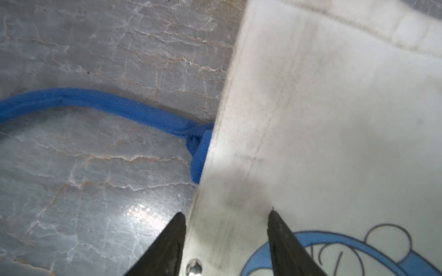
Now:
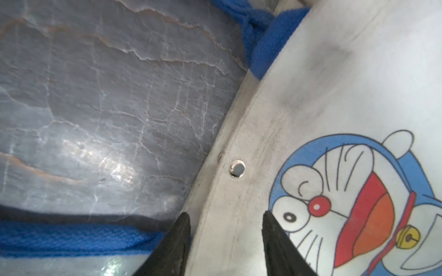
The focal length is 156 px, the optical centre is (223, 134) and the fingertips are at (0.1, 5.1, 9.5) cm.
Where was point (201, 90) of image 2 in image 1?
[179, 204]
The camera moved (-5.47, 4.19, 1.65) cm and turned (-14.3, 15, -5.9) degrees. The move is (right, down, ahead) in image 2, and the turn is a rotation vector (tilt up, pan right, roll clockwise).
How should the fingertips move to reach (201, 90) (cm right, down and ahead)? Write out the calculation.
Match in image 1: (179, 204)
Lens distortion: small
Corrected for the turn = (179, 204) rotated by (14.3, -15, 5.9) degrees = (130, 159)
Parallax in x = 130 − 201 = -71 px
Pixels from centre = 130 − 223 = -93 px
Depth = (focal length × move right − pixels from centre × move ahead) / parallax = (156 × (-5.47) − (-93) × 1.65) / (-71) = (-853.32 − (-153.45)) / (-71) = -699.87 / (-71) = 9.9 cm
Right of the camera ≈ -1.4 cm
Down from the camera ≈ -2.6 cm
From the fingertips = (right, down, depth) − fingertips = (-1.4, -2.6, 9.9) − (0.1, 5.1, 9.5) = (-1.5, -7.7, 0.4) cm
Would the fingertips close on that exact spot? no
